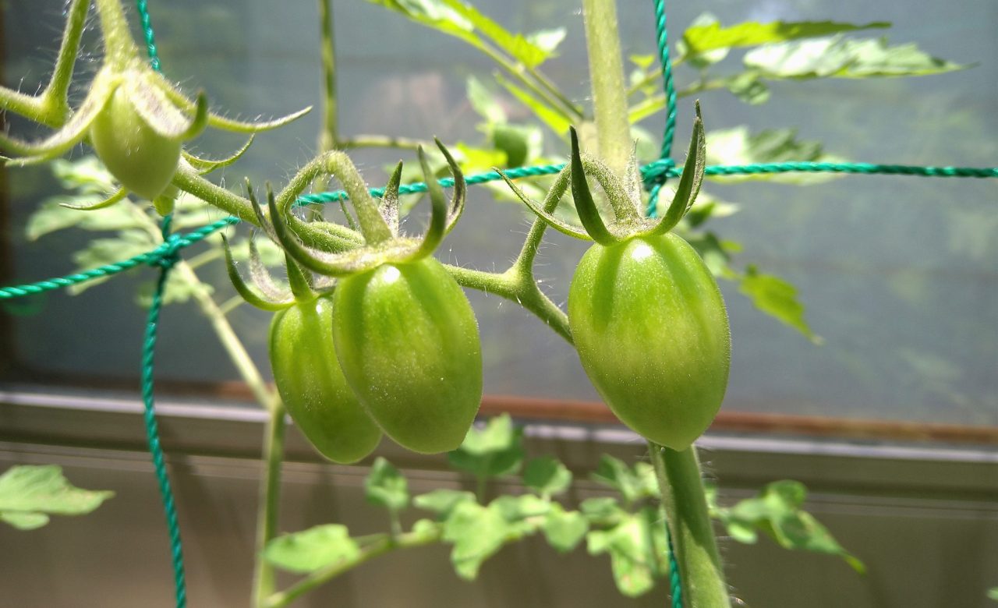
Query: Based on this photo, what's the distance between the green tomato at (652,335) and the pointed green sepal at (587,199) (meters)? Digits only.
Result: 0.023
Query: i need the depth for the pointed green sepal at (587,199)
In meters, please. Digits only.
Result: 0.119
Query: Say whether the tomato calyx at (617,196) is located less than 0.06 meters from the camera that shot this. (Y/N)
Result: N.
